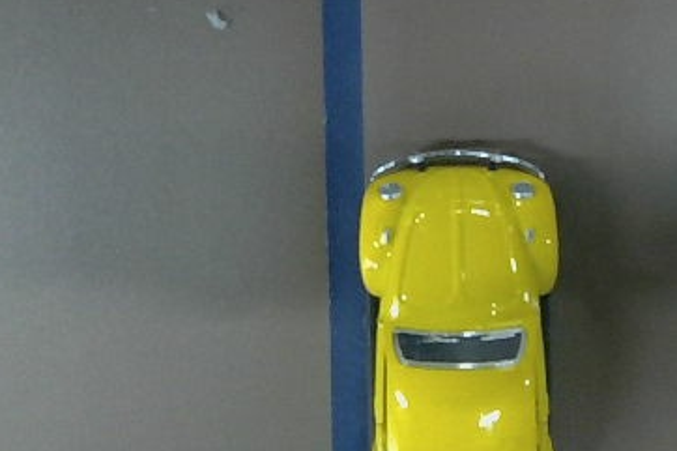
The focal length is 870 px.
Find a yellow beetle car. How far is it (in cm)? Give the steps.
Position in the image: (457, 221)
Endpoints: (374, 367), (545, 367)
Size in the image = 545 - 374 = 171 px
Actual size ≈ 3.9 cm
Depth = focal length · actual size / size in the image = 870 · 3.9 / 171 = 19.8 cm
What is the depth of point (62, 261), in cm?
22.7
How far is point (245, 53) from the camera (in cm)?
21.6
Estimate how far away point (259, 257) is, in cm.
22.5
